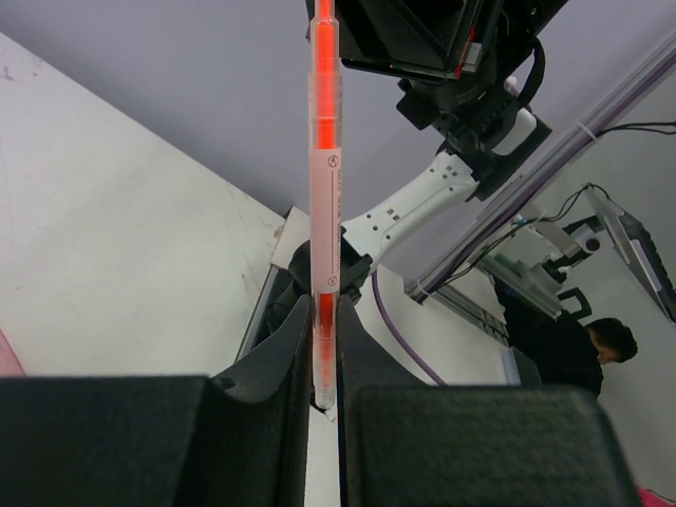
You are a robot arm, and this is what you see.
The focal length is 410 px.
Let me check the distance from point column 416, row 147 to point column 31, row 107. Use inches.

approximately 22.3 in

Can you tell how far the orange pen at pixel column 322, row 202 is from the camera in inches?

approximately 5.0 in

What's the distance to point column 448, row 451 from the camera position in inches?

approximately 1.3 in

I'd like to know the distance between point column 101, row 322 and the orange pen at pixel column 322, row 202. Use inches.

approximately 14.3 in

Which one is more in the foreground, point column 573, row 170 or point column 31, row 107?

point column 31, row 107

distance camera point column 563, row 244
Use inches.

approximately 31.0 in

